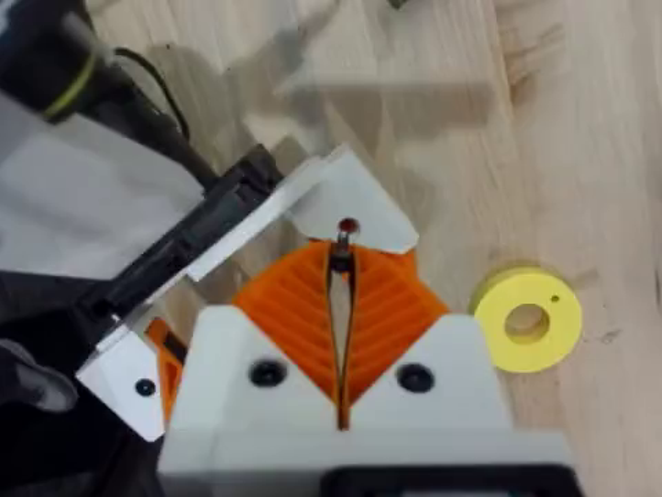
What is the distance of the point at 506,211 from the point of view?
404 mm

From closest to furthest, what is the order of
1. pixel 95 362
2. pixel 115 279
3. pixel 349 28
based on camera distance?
pixel 115 279 < pixel 95 362 < pixel 349 28

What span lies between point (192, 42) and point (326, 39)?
0.325 ft

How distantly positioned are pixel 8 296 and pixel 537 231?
1415 mm

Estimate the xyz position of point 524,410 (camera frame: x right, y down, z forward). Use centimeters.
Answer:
(17.2, 14.4, 45.2)

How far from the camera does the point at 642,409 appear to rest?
0.451 m

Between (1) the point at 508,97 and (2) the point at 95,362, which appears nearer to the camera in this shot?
(2) the point at 95,362

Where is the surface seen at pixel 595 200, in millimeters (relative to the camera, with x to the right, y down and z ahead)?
(209, -38, 401)

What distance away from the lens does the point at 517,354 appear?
1.377ft

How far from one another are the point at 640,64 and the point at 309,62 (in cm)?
24.5

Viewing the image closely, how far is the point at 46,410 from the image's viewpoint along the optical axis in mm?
1513

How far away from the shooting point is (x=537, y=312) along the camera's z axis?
0.423m

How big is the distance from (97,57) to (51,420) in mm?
1726

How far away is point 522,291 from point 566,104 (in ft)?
0.485

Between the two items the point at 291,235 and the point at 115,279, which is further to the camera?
the point at 291,235

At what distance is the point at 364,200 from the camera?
21.8cm

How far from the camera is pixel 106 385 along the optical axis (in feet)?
0.799

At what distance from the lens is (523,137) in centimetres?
38.8

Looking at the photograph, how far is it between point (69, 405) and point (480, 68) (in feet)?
5.144

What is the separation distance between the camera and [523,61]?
0.373m

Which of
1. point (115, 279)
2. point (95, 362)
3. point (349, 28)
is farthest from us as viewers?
point (349, 28)

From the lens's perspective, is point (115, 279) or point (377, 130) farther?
point (377, 130)

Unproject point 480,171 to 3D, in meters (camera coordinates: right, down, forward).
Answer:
(0.117, -0.060, 0.395)
